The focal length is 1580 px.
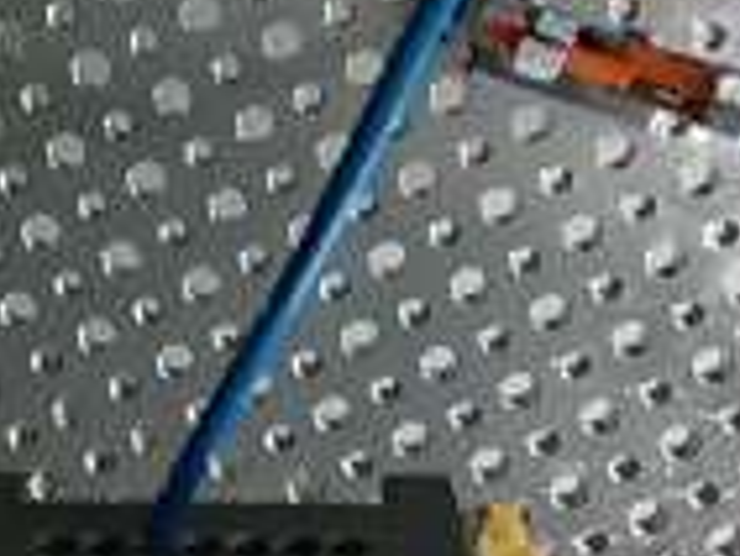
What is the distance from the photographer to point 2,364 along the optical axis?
37.4 cm

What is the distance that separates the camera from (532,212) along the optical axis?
0.373 metres

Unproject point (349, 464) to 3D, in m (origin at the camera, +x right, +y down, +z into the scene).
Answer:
(-0.005, 0.046, 0.389)

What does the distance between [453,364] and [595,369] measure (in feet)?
0.108

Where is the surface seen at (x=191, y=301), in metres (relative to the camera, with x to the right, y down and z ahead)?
(-0.042, 0.006, 0.373)

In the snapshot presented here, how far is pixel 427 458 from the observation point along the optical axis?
0.386 metres

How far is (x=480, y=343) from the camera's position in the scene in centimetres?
38.1

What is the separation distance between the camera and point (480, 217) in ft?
1.223

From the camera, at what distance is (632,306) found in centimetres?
38.0

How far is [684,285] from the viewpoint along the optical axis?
0.379 meters

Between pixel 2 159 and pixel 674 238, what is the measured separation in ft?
0.514

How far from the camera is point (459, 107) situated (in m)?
0.368

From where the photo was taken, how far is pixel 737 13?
36.7 centimetres

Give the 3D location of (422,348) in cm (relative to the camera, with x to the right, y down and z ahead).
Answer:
(1.2, 1.7, 37.9)
